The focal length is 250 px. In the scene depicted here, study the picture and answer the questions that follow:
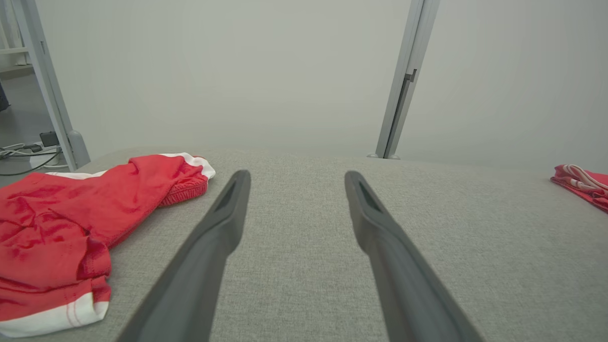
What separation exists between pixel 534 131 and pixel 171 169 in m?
0.97

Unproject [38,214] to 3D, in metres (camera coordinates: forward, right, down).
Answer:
(0.231, -0.259, 0.043)

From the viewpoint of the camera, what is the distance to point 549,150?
29.52 inches

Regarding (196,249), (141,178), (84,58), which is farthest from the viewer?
(84,58)

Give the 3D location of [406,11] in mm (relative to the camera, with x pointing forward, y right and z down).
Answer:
(586, 253, -397)

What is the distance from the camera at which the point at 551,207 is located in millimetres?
358

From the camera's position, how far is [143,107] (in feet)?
2.41

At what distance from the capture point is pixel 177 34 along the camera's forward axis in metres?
0.63

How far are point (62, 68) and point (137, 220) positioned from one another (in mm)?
778

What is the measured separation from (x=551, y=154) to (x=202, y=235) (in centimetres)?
107.1

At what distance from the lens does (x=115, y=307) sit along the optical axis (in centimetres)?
19.5

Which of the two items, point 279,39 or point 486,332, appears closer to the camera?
point 486,332

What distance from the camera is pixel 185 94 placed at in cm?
71.0

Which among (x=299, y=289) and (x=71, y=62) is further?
(x=71, y=62)

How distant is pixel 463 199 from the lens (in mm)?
354

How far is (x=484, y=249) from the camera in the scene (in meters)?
0.27

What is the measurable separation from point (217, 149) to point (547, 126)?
0.94 metres
